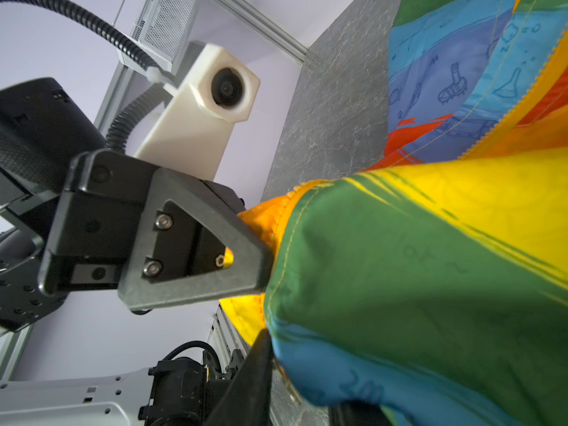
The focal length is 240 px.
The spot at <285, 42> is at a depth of 700mm.
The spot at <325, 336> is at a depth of 67mm.
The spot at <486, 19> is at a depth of 141mm.
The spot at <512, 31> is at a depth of 128mm.
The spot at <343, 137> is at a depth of 374mm.
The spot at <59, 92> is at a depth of 160mm.
